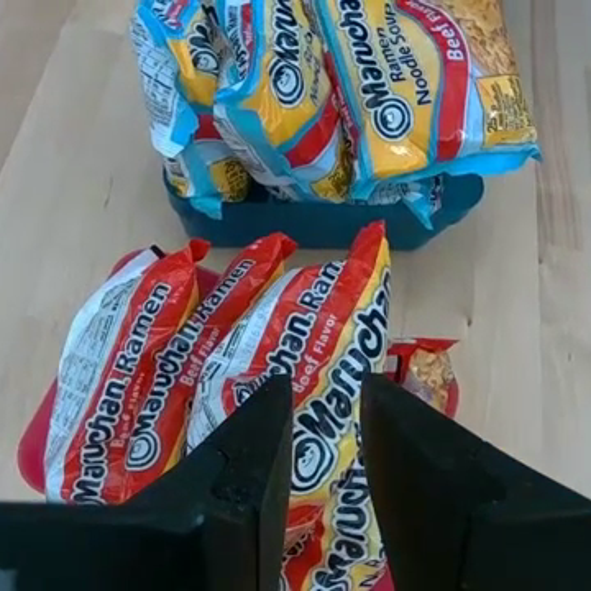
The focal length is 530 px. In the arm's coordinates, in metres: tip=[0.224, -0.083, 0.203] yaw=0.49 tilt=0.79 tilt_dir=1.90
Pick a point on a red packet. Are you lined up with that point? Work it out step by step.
Red packet: pixel (317, 378)
Where the gripper would land if it went straight down: (237, 487)
Offset right in the picture ≈ 0.015 m
Offset up in the picture ≈ 0.025 m
Picture right, in the arm's axes = (cos(yaw), sin(yaw)) = (cos(0.49), sin(0.49)) = (0.882, 0.471)
Picture up, in the arm's axes = (-sin(yaw), cos(yaw)) = (-0.471, 0.882)
Move = offset right × picture right + offset up × picture up = 0.015 × (0.882, 0.471) + 0.025 × (-0.471, 0.882) = (0.001, 0.029) m
Target = tip + move = (0.224, -0.083) + (0.001, 0.029) = (0.225, -0.054) m
Distance to move = √(0.001² + 0.029²) = 0.029 m
Lined up (within 0.02 m)? 0.029 ≥ 0.02, so no
